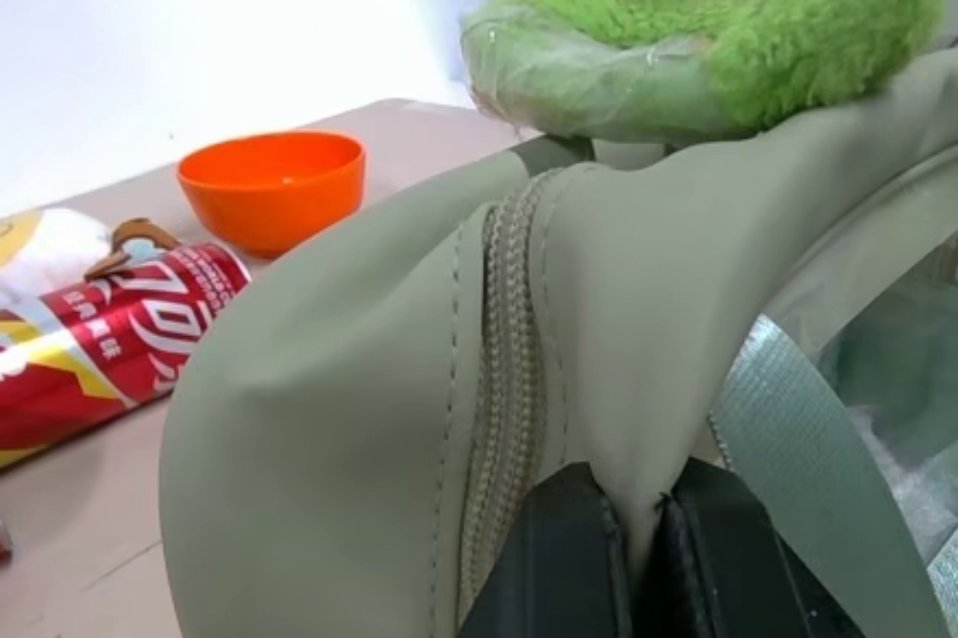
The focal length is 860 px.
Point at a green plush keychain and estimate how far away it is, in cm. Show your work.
Pixel: (623, 59)
Endpoints: (470, 79), (940, 22)
Size in the image = √((940 - 470)² + (79 - 22)²) = 473 px
Physical size ≈ 7.4 cm
Depth = focal length × physical size / size in the image = 860 × 7.4 / 473 = 13.5 cm
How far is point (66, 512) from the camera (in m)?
0.31
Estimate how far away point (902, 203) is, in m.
0.13
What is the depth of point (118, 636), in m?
0.27
